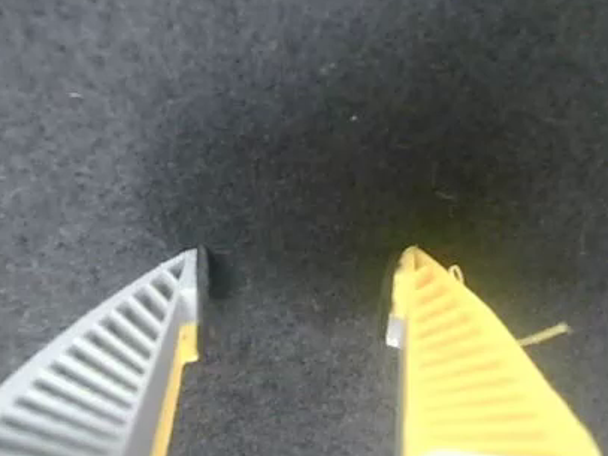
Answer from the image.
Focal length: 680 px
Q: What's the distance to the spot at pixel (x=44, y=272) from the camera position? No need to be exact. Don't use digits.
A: sixteen centimetres
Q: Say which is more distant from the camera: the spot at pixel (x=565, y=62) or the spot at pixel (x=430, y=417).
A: the spot at pixel (x=565, y=62)
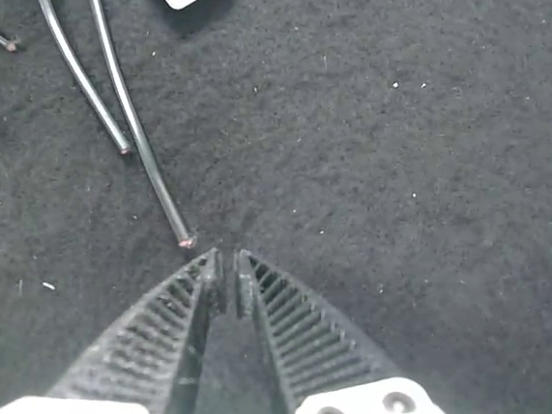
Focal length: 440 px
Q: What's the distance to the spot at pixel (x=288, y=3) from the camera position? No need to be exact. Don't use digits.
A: eighteen centimetres
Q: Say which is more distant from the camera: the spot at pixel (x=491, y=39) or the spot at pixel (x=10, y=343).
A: the spot at pixel (x=491, y=39)
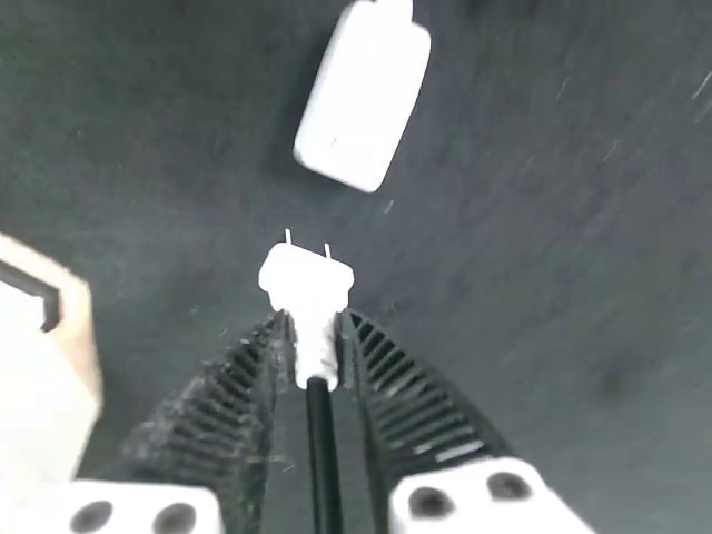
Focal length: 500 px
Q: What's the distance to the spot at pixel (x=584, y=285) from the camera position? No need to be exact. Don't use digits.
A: twenty-three centimetres
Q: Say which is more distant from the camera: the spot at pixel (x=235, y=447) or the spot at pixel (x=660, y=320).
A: the spot at pixel (x=660, y=320)
